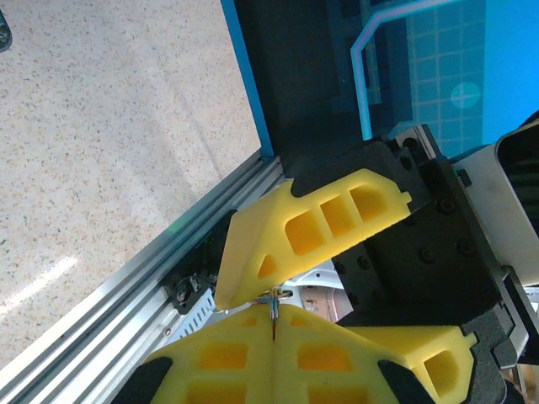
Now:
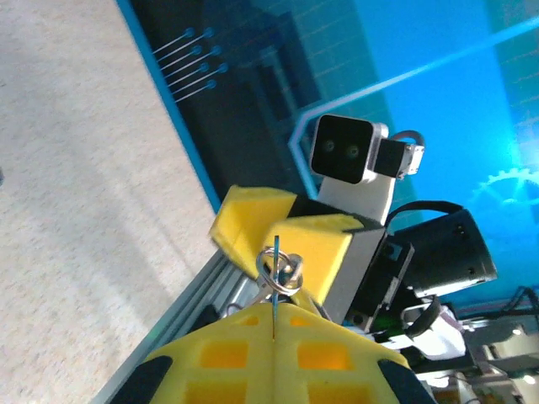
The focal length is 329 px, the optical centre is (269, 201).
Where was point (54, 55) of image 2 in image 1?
out of view
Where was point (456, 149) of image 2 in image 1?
out of view
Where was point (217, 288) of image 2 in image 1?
[244, 194]
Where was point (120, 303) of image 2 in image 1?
[143, 194]
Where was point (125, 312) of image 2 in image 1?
[147, 203]
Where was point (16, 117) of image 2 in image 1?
out of view
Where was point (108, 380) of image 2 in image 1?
[125, 262]
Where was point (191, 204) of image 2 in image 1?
[229, 102]
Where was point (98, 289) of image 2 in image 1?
[122, 176]
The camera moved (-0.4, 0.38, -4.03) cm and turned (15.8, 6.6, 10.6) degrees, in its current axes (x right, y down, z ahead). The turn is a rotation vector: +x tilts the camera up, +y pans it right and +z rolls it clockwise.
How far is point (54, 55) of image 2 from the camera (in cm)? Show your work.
In image 1: out of view, so can't triangulate
Depth by eye ≈ 45.2 cm
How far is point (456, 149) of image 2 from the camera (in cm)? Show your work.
In image 1: out of view, so can't triangulate
Depth by eye ≈ 62.3 cm
